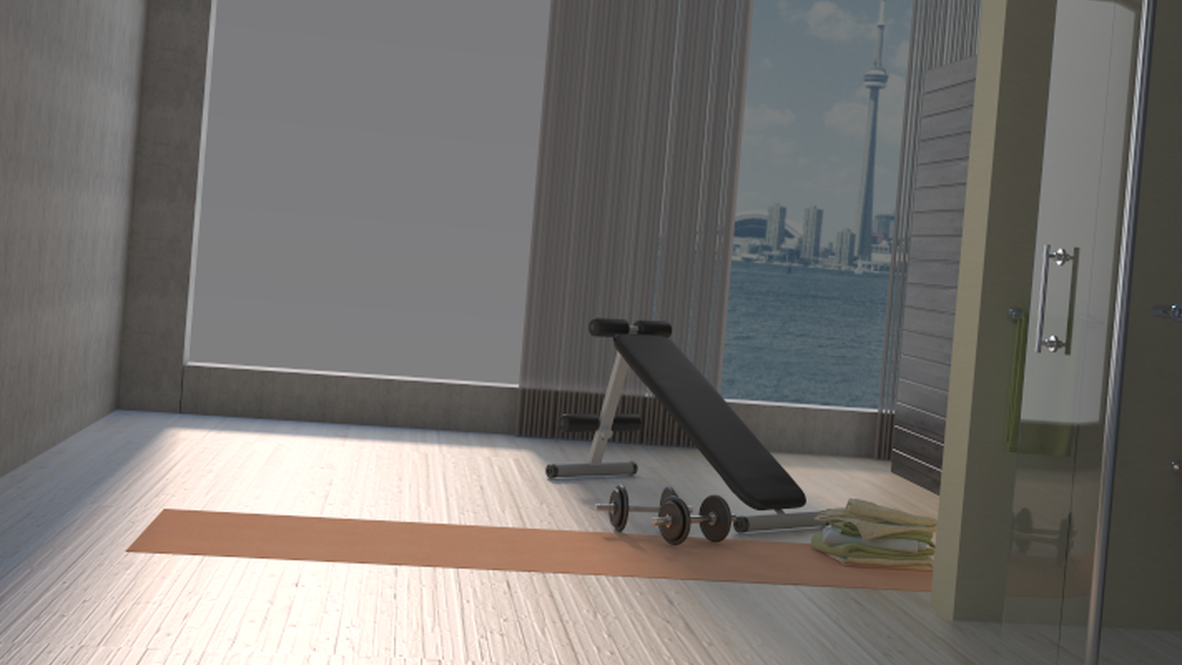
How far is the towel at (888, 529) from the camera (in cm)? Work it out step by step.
Edges: (828, 520), (935, 532)
Real span: about 39.5 cm
Apparent span = sqrt((935 - 828)^2 + (532 - 520)^2) = 108 px
Focal length: about 1470 px
Distance from the camera = focal length * real span / apparent span = 1470 * 39.5 / 108 = 537.6 cm
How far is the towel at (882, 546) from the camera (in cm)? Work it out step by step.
Edges: (812, 538), (932, 554)
Real span: about 44.8 cm
Apparent span = sqrt((932 - 812)^2 + (554 - 538)^2) = 121 px
Distance from the camera = focal length * real span / apparent span = 1470 * 44.8 / 121 = 544.3 cm
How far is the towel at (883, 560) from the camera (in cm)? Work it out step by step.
Edges: (834, 557), (933, 562)
Real span: about 36.2 cm
Apparent span = sqrt((933 - 834)^2 + (562 - 557)^2) = 99 px
Distance from the camera = focal length * real span / apparent span = 1470 * 36.2 / 99 = 537.5 cm
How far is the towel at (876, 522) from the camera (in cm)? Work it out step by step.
Edges: (825, 509), (931, 537)
Real span: about 40.4 cm
Apparent span = sqrt((931 - 825)^2 + (537 - 509)^2) = 110 px
Distance from the camera = focal length * real span / apparent span = 1470 * 40.4 / 110 = 539.9 cm
